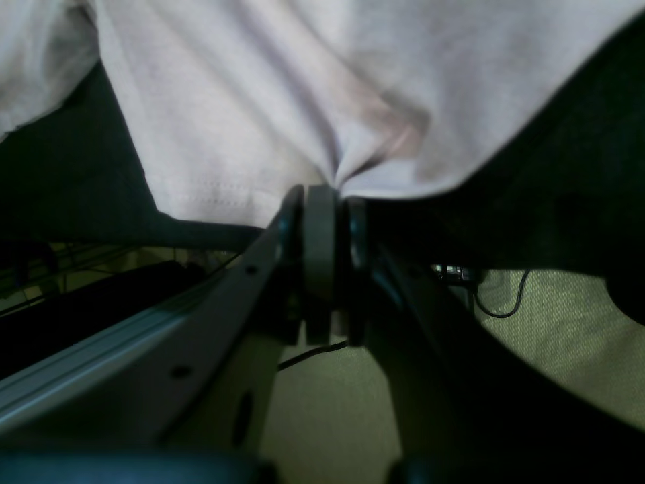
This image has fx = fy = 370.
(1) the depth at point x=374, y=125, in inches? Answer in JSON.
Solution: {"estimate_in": 4.0}
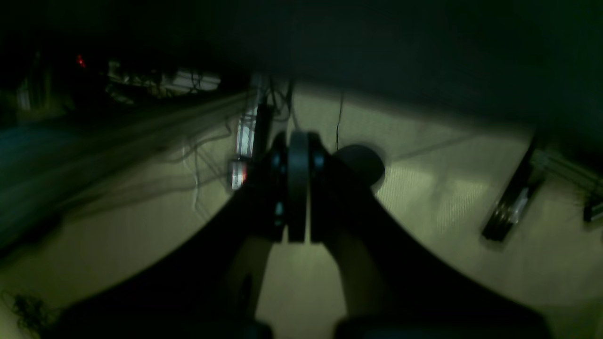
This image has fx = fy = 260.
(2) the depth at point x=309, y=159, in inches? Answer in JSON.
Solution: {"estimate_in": 3.8}
